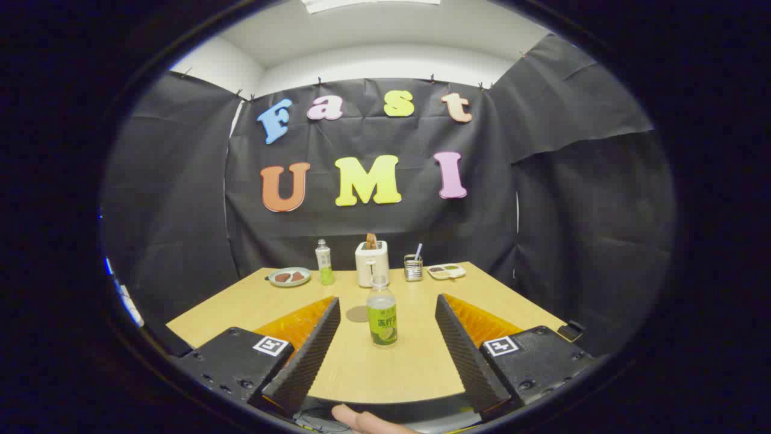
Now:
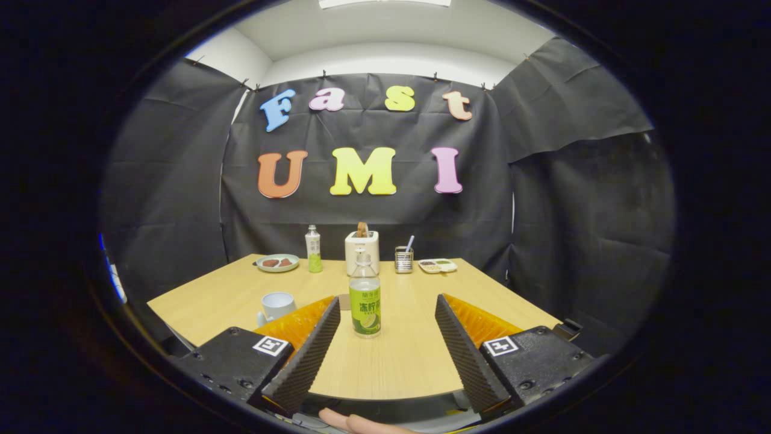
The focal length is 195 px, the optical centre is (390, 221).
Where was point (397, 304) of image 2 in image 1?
[410, 314]
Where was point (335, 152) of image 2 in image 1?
[337, 162]
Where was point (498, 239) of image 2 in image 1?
[504, 241]
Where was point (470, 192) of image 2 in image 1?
[474, 196]
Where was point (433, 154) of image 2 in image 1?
[436, 159]
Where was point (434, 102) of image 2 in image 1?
[433, 105]
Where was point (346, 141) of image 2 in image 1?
[347, 151]
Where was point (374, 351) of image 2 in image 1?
[390, 360]
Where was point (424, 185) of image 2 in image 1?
[429, 191]
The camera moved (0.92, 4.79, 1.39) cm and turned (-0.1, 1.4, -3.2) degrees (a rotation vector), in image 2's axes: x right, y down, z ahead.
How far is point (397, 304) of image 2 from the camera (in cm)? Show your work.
In image 1: (410, 314)
Lens distortion: too large to triangulate
Depth by eye ~ 49.3 cm
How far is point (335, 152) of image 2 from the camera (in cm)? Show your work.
In image 1: (337, 162)
Lens distortion: too large to triangulate
Depth by eye ~ 98.5 cm
